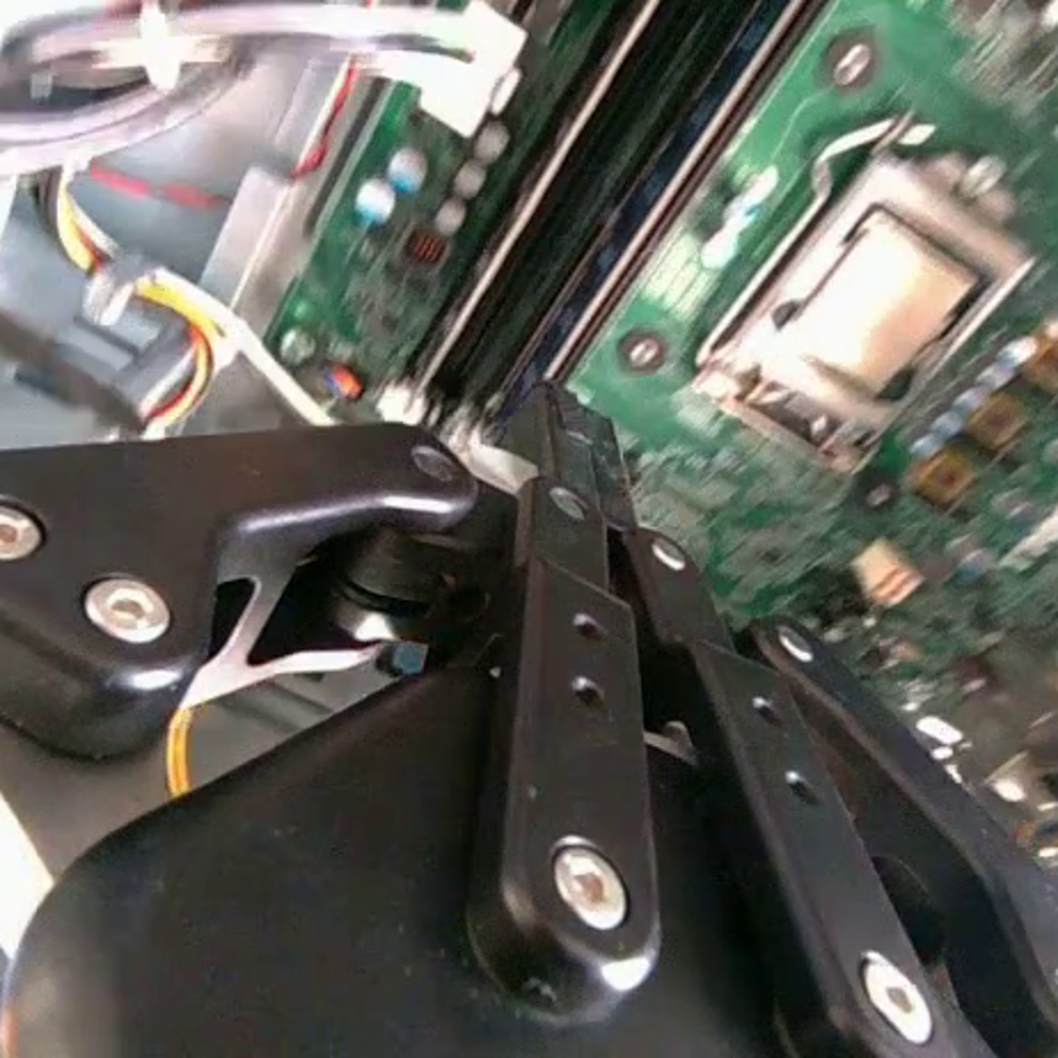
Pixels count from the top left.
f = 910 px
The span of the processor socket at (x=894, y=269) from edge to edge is 6.7 cm.
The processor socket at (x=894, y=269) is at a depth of 20.4 cm.
